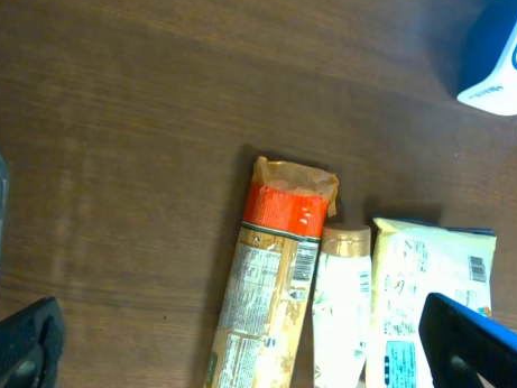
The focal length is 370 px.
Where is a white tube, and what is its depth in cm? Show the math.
Position in the image: (341, 294)
Edges: (312, 306), (370, 306)
Span in the image = 370 - 312 = 58 px
True span: about 6.0 cm
Depth = focal length * true span / span in the image = 370 * 6.0 / 58 = 38.3 cm
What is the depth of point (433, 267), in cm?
37.6
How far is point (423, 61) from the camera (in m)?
0.42
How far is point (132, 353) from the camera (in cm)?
34.9
